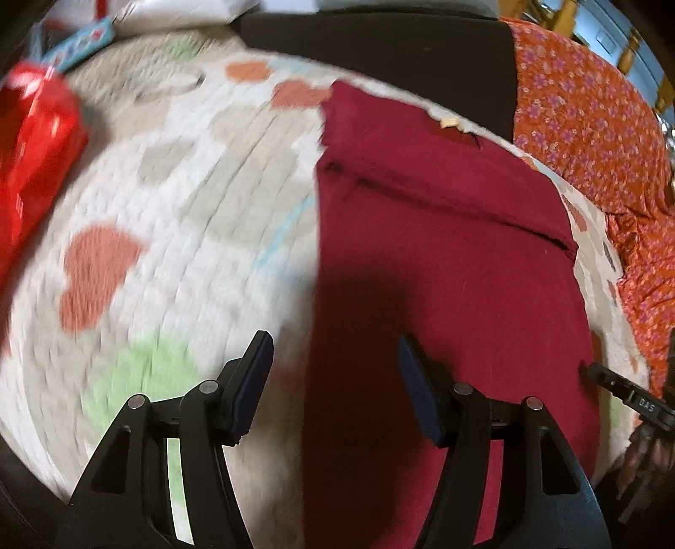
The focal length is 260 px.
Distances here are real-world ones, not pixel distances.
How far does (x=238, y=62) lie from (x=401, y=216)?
40.1 centimetres

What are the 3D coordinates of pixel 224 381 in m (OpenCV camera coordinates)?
(-0.038, 0.036, 0.079)

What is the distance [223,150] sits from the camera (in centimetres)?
21.8

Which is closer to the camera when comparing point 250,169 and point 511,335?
point 511,335

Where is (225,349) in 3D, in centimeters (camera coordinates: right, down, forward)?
(-6.4, 4.3, 14.0)

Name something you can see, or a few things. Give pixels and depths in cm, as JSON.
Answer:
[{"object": "patterned blanket", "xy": [169, 190], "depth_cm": 18.3}]

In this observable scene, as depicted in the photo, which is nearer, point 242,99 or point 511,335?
point 511,335

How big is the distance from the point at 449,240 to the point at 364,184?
90 mm

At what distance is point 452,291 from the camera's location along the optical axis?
188 millimetres

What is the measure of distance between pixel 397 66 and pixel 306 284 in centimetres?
47.5

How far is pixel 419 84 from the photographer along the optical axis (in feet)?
1.276

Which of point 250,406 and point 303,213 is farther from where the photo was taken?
point 303,213

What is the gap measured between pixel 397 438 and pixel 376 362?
50 mm

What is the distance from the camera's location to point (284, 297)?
6.59 inches

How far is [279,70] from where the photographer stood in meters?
0.315

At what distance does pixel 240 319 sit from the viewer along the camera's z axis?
0.152 m

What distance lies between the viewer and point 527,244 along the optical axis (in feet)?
0.789

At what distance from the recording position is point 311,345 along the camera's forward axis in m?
0.148
